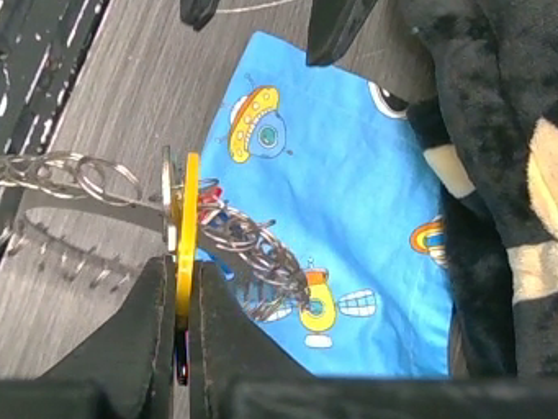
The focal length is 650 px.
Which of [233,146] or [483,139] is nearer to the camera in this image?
[483,139]

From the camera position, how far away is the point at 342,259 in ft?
1.294

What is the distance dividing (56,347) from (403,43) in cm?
30.5

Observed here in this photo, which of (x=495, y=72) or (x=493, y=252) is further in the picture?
(x=493, y=252)

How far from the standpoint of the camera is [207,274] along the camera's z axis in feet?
0.433

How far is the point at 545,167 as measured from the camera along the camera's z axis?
13.41 inches

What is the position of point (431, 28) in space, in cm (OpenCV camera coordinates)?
(8.9, -10.7, 39.4)

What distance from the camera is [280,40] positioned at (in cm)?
42.0

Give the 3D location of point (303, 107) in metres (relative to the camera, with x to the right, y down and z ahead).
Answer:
(0.015, -0.066, 0.419)

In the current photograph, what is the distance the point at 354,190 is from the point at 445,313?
9.6 centimetres

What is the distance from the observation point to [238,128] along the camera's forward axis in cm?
39.4

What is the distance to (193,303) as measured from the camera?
0.389 ft

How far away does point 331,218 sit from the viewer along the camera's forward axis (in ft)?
1.348

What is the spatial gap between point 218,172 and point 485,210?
0.157 meters

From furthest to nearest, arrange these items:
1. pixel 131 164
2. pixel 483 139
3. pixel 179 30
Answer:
pixel 179 30
pixel 131 164
pixel 483 139

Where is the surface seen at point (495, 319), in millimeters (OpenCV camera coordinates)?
(122, 63, 386)

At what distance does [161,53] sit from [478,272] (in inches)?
9.28

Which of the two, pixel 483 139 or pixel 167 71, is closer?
pixel 483 139

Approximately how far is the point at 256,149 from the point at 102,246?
0.365 ft

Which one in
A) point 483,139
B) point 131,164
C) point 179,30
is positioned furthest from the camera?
point 179,30

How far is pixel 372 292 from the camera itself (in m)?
0.391

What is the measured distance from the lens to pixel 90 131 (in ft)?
1.244

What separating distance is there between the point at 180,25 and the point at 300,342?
0.213 metres
